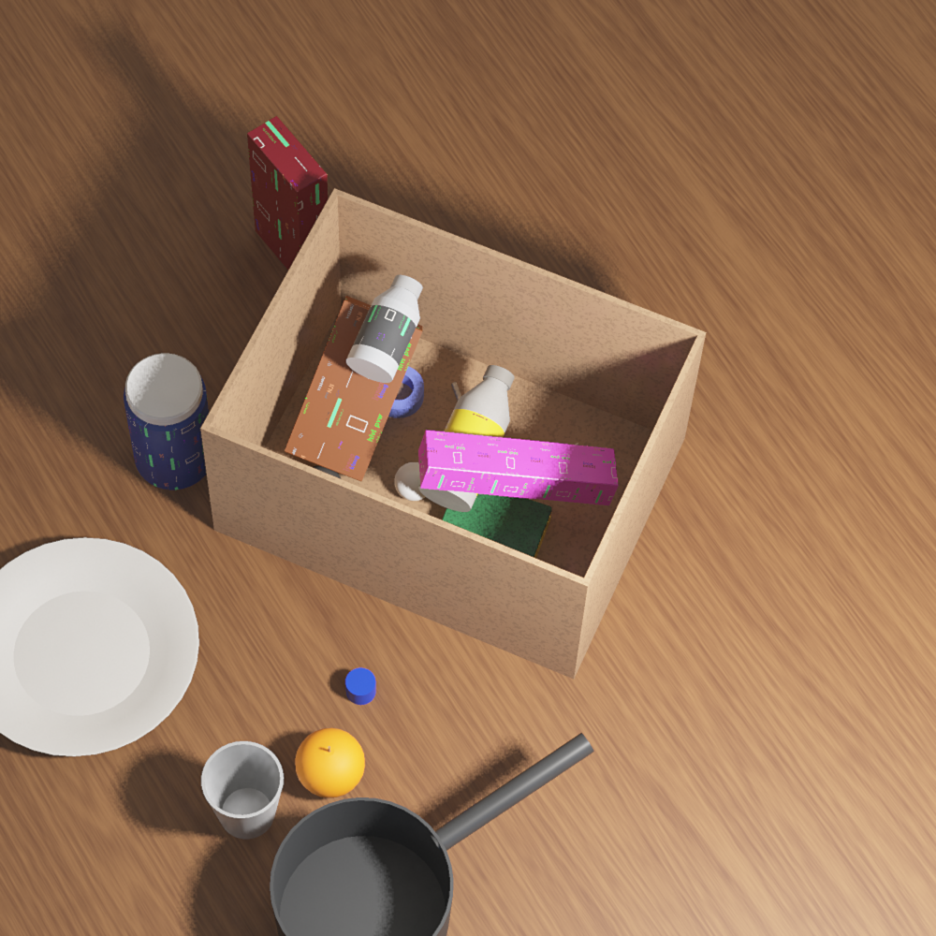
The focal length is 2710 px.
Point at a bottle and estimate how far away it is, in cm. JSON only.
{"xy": [387, 330], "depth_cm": 267.5}
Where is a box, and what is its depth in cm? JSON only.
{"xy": [284, 189], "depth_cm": 277.5}
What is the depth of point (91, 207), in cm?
295.0
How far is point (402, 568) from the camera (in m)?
2.655
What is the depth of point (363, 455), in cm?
275.4
